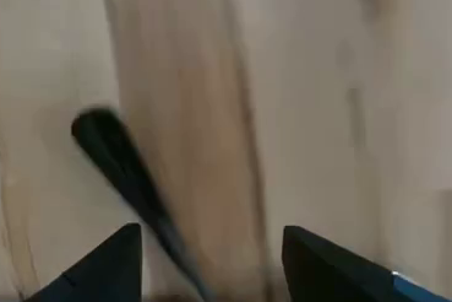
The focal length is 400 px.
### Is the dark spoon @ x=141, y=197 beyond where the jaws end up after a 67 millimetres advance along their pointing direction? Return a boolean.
False

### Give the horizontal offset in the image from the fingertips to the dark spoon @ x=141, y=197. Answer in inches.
Left by 1.0 inches.

